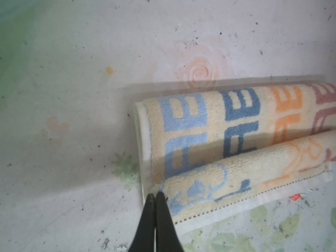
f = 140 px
### Find out if the cream towel at pixel column 231, row 170 is farther than 24 cm from the camera
Yes or no?
No.

### Depth-wise, which is further back, the spot at column 229, row 212 or the spot at column 39, row 121?
The spot at column 229, row 212.

### What's the camera's distance to the spot at column 211, row 55? Give it in centimetres.
About 14.9 cm.

### Okay, the spot at column 41, row 164 versus the spot at column 293, row 15: which one's closer to the camera?
The spot at column 41, row 164.

### Please tell me the depth of the spot at column 175, row 148 as seen from the camera. Give it in centimetres.
About 11.7 cm.

### The spot at column 48, row 243 is less than 27 cm from camera, true? Yes or no?
Yes.

### If you measured straight from the spot at column 41, row 164 to the spot at column 175, row 148 with a ruler, what would you get? Give it in centimetres.
About 10.6 cm.

